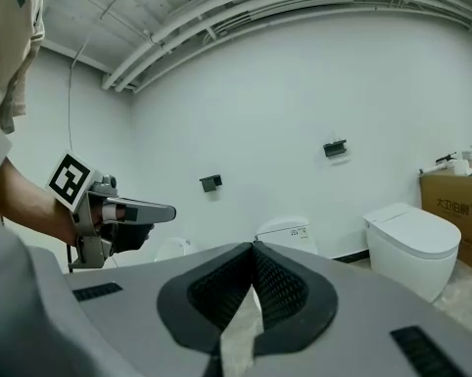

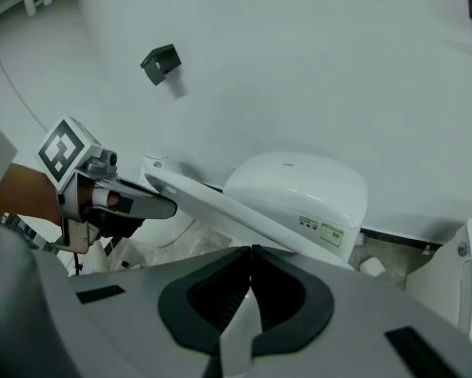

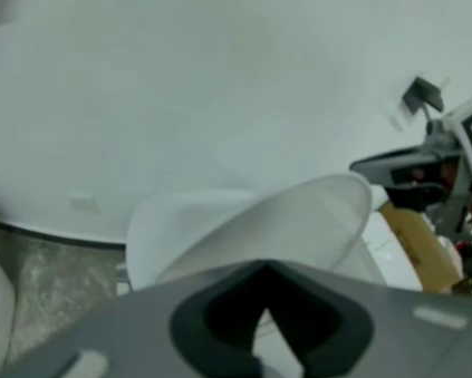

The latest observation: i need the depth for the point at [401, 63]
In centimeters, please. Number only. 26
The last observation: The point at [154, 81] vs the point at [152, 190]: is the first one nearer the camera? Yep.
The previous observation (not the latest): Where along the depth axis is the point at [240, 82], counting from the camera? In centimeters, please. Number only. 44
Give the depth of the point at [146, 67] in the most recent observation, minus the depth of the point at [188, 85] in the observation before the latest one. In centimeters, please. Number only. -32
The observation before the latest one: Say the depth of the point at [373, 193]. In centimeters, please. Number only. 44
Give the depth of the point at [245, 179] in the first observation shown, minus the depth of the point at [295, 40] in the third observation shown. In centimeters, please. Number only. 108
